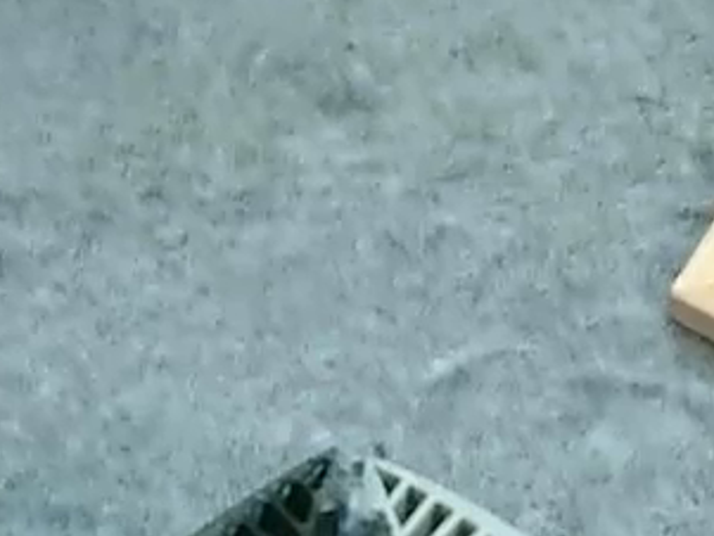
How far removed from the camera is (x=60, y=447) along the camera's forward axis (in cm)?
20.3

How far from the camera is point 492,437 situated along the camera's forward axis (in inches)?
7.55

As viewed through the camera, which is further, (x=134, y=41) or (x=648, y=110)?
(x=134, y=41)

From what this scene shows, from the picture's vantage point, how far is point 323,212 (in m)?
0.220

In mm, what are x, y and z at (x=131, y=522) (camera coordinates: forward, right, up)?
(194, -41, -46)

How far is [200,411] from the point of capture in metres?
0.203

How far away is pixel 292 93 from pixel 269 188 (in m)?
0.024

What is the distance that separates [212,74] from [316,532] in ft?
0.471

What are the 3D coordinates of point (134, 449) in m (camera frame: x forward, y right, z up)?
(0.201, -0.042, -0.034)

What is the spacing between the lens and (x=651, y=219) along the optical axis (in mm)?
209

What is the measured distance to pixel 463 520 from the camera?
11.2cm

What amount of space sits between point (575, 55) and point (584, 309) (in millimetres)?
61

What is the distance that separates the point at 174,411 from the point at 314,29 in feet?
0.305

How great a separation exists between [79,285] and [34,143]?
3.8 cm

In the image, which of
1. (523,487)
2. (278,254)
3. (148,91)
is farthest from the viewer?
(148,91)

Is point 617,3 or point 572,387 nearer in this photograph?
point 572,387

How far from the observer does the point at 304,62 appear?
23.9cm

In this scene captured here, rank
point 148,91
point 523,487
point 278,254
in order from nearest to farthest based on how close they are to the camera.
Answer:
point 523,487 → point 278,254 → point 148,91

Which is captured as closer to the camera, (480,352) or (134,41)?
(480,352)

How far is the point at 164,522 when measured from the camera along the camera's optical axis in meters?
0.193

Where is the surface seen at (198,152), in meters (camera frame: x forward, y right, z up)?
(0.231, -0.034, 0.024)

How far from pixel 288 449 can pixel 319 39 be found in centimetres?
9.6

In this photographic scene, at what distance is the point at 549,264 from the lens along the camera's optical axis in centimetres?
20.7
